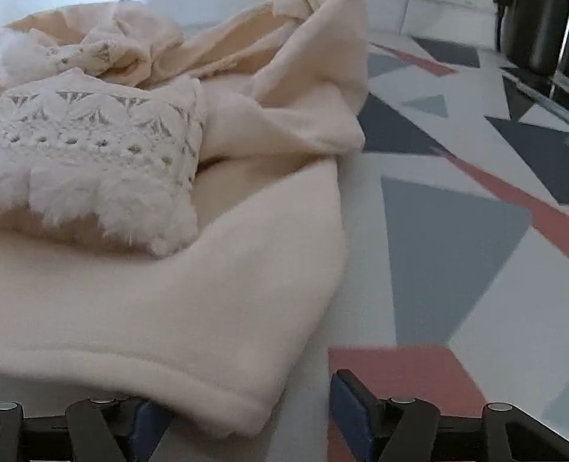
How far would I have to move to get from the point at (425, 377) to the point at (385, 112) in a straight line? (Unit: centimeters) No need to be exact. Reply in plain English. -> In the real scene, the point at (425, 377) and the point at (385, 112) are separated by 26 centimeters, point to point.
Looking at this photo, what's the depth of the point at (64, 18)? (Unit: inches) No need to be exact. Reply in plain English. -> Seen from the camera, the point at (64, 18) lies at a depth of 12 inches.
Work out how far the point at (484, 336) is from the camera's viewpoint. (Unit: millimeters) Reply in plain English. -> From where the picture was taken, the point at (484, 336) is about 190 millimeters away.
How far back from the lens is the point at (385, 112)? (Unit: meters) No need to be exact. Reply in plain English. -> The point at (385, 112) sits 0.37 meters from the camera.
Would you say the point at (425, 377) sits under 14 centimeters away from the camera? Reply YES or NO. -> NO
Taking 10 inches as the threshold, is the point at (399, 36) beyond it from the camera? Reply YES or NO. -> YES
